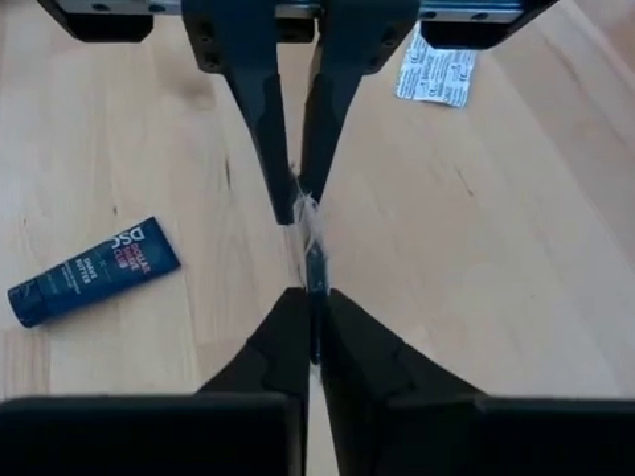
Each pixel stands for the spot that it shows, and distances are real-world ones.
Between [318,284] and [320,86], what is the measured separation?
0.253 ft

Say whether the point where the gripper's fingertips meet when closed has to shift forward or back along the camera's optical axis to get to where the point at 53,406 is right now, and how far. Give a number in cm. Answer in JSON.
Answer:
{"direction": "back", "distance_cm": 7.7}

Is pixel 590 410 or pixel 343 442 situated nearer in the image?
pixel 590 410

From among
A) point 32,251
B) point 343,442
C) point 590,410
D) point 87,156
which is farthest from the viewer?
point 87,156

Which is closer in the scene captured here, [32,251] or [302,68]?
[32,251]

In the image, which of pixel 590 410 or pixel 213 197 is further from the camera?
pixel 213 197

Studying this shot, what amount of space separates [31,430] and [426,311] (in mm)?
263

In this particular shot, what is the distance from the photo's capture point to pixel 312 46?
0.380 meters

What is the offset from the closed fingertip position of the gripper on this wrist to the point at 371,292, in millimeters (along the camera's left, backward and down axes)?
(-34, -171, 17)

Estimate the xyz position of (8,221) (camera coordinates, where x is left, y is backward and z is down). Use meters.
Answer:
(0.233, -0.301, -0.012)

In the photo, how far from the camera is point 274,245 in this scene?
294 mm

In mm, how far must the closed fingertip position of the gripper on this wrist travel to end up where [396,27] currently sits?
98

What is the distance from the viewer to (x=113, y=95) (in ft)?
1.159

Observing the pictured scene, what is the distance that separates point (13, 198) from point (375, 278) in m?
0.278

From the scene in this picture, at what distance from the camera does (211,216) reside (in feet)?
0.996

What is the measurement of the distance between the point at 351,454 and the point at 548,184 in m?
0.297

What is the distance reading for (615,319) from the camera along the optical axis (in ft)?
0.909

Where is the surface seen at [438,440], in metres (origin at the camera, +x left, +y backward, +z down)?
(-0.013, -0.047, 0.022)

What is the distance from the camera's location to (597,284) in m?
0.287

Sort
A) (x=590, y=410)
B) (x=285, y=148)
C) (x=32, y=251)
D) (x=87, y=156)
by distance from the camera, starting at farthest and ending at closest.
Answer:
(x=87, y=156) > (x=32, y=251) > (x=285, y=148) > (x=590, y=410)

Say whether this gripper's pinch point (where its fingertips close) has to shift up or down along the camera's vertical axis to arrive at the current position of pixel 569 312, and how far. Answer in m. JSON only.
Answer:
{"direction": "down", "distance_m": 0.028}

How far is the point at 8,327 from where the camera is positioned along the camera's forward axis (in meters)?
0.266

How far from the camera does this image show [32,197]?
0.309 meters

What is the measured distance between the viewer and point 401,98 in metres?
0.352

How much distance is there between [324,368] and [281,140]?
86 millimetres

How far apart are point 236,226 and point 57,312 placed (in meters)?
0.128

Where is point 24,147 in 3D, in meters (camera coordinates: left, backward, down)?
(0.241, -0.330, -0.075)
